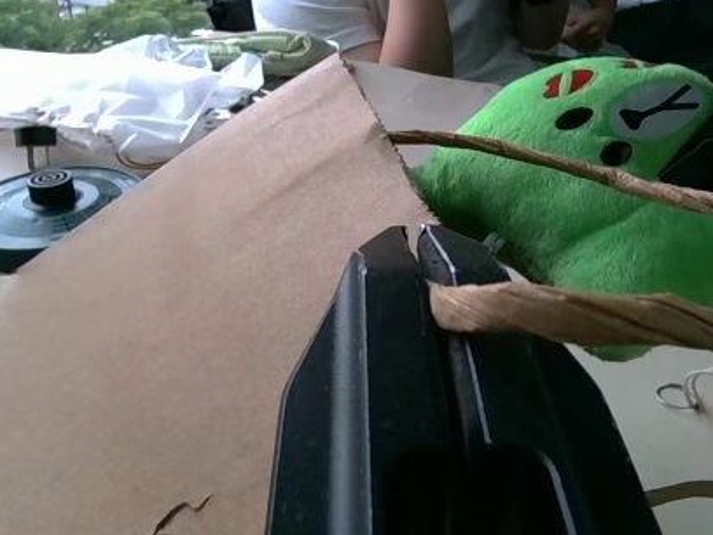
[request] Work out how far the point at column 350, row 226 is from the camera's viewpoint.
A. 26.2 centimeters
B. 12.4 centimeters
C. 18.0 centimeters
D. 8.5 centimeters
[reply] B.
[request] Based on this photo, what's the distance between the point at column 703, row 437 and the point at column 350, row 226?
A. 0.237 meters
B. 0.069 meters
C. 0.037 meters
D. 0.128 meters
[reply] A.
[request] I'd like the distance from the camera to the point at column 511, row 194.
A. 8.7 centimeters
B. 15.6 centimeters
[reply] B.
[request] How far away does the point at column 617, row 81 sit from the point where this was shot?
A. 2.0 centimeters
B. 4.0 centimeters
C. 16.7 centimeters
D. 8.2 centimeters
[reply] C.
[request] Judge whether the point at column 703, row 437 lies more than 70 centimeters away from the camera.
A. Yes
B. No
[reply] B.
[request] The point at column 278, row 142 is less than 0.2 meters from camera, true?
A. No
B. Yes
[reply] B.
